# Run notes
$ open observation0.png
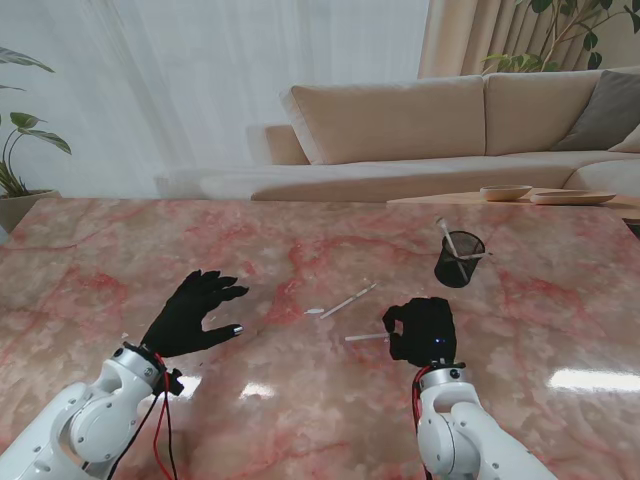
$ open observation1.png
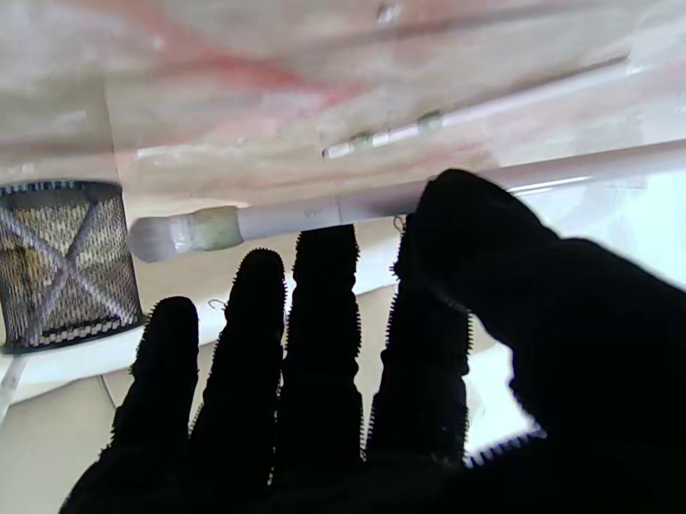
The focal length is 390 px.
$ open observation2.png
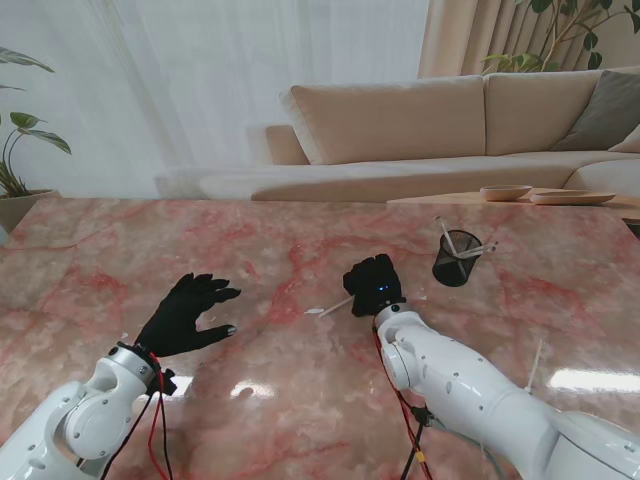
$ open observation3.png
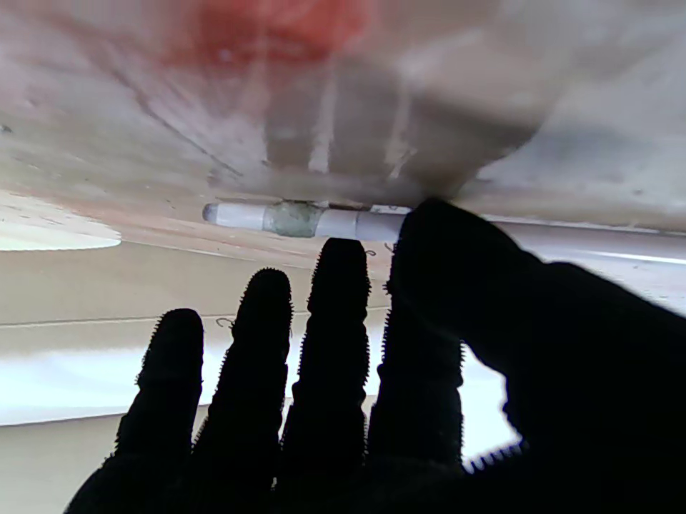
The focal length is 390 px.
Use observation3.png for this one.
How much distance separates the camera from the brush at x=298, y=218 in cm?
11.6cm
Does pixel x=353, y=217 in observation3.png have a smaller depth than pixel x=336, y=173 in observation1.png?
yes
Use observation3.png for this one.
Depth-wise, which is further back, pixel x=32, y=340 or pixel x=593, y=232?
pixel x=32, y=340
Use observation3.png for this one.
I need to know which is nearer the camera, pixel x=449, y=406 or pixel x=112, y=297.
pixel x=449, y=406
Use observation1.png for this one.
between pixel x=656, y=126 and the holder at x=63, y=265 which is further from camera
pixel x=656, y=126
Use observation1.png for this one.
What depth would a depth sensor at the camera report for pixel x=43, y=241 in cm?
22.5cm
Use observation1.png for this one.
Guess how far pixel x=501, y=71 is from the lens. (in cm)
18.4cm
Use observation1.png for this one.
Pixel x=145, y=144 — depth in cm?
19.1cm
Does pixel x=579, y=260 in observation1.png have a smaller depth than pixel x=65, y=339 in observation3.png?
yes
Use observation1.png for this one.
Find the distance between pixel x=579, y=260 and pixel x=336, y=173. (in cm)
32.6cm
